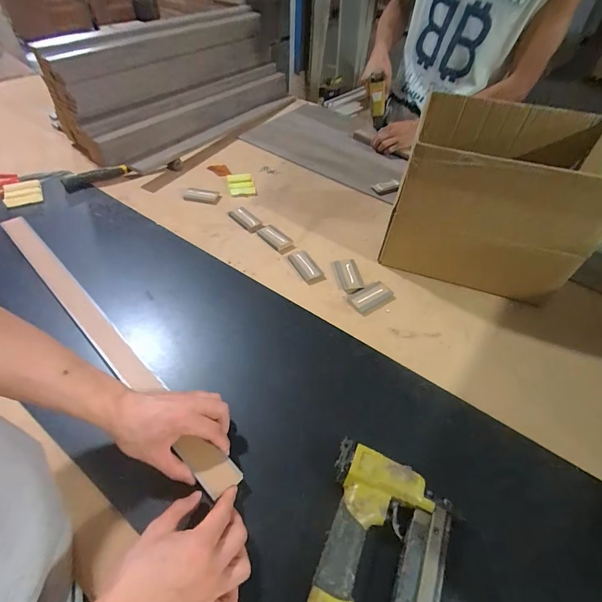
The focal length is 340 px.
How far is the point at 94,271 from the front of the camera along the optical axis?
0.76 metres

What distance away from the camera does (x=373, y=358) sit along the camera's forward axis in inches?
21.54

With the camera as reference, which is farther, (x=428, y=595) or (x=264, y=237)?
(x=264, y=237)

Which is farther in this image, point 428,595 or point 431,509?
point 431,509

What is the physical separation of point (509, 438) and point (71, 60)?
1118 millimetres

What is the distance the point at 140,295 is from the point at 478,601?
0.76 m

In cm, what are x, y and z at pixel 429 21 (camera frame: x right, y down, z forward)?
(33.3, -72.7, 87.3)

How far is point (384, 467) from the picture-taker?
0.39 metres

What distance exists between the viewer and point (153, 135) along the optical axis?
848 millimetres

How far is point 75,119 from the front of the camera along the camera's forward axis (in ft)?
2.76

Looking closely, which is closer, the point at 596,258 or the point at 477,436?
the point at 477,436

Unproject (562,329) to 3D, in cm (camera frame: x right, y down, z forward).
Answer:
(54.5, 6.0, 69.9)

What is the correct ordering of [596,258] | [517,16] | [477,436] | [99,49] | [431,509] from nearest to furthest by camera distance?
1. [431,509]
2. [477,436]
3. [596,258]
4. [99,49]
5. [517,16]

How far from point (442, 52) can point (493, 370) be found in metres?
0.95

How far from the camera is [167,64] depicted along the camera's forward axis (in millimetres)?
889

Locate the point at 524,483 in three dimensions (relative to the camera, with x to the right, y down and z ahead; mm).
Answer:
(284, 231, 427)

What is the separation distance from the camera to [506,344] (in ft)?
1.92

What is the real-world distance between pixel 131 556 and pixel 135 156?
874 millimetres

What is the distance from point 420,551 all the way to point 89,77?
1075 millimetres

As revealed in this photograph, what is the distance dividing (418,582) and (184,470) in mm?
274

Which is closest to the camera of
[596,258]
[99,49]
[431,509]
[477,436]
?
[431,509]

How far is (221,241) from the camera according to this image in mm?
773

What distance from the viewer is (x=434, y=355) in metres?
0.56
